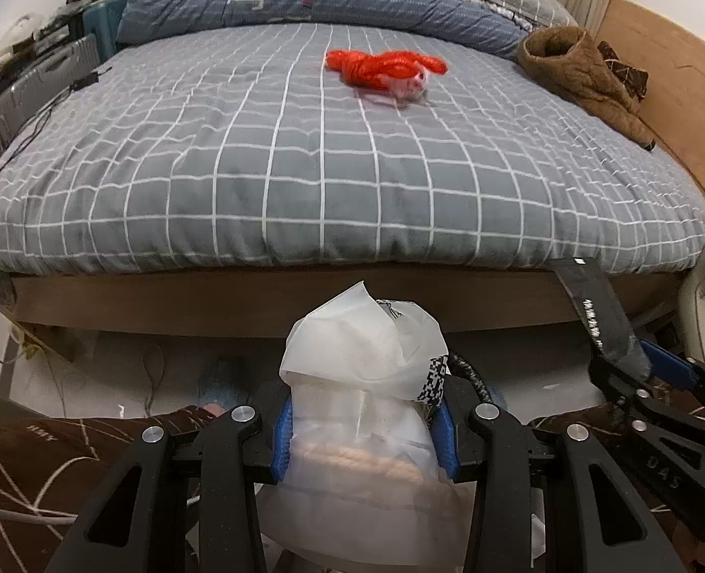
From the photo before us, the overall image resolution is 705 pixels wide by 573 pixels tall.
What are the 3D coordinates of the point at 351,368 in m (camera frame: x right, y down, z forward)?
(0.000, 0.024, 0.088)

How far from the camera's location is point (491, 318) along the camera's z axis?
0.448m

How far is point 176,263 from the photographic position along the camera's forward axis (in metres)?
0.265

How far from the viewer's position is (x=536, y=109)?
0.461 metres

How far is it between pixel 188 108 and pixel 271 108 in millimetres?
116

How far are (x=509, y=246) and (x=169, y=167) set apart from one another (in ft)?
1.112

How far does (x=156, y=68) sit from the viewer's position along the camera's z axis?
0.437 m

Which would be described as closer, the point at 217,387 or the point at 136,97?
the point at 136,97

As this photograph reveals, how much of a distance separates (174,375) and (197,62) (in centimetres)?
68.9

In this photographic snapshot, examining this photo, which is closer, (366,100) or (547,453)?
(547,453)

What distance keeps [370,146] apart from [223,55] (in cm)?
49.0

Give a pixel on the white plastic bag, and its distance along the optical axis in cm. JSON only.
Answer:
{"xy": [362, 354], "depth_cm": 9.1}

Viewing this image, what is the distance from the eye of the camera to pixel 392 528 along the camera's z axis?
0.068m

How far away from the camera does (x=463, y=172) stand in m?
0.273

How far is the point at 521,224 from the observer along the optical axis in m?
0.273

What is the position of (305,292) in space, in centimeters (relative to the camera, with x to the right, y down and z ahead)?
(-5.3, 0.6, 34.7)

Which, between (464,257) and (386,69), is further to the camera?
(386,69)

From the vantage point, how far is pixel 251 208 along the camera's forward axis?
0.247 meters
